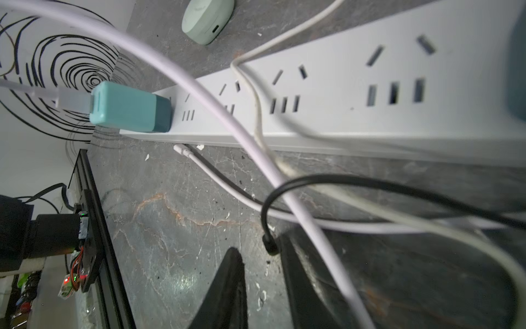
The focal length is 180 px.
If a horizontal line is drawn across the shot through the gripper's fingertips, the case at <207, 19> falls above it.
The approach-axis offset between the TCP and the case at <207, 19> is 15.4cm.
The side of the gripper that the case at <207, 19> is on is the left.
